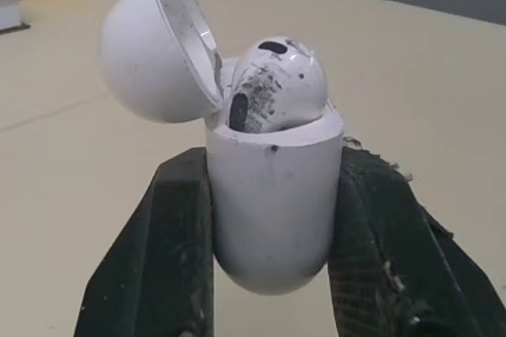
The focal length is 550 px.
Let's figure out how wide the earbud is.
1.3 centimetres
